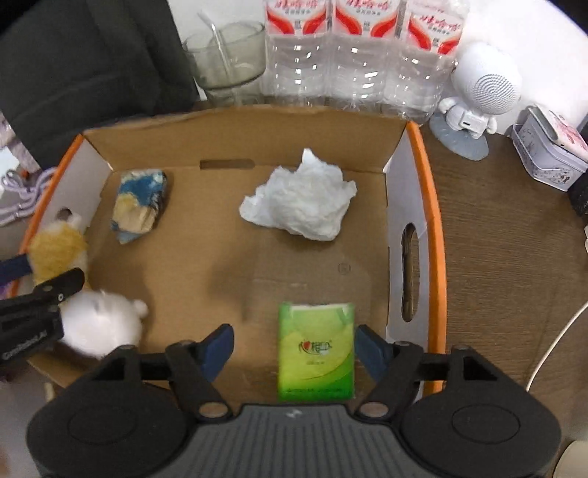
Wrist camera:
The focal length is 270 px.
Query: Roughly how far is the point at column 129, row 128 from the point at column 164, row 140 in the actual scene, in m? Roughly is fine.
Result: 0.04
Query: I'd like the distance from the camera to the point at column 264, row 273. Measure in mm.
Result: 211
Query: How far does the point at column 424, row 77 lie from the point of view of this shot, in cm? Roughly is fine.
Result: 20
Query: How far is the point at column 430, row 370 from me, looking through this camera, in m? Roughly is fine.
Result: 0.08
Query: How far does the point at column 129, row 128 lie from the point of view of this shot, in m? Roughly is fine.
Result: 0.20
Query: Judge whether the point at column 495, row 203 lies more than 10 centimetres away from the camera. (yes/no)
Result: yes
